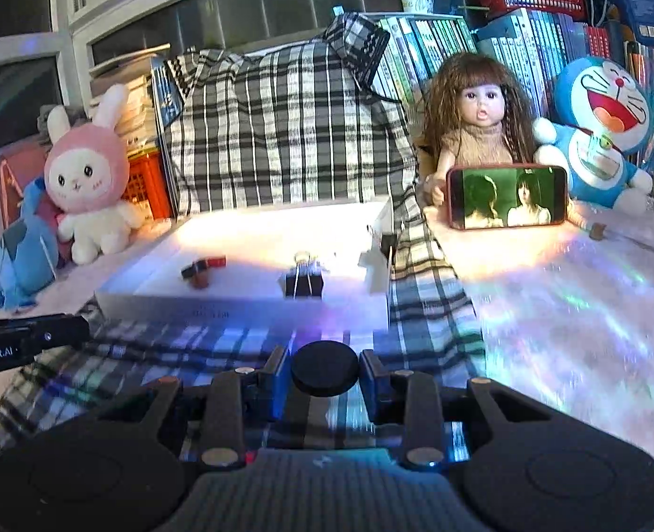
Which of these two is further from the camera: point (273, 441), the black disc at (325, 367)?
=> Point (273, 441)
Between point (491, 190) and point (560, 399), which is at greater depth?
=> Point (491, 190)
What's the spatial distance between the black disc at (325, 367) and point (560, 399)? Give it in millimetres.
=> 163 millimetres
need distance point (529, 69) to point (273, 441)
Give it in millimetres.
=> 623 millimetres
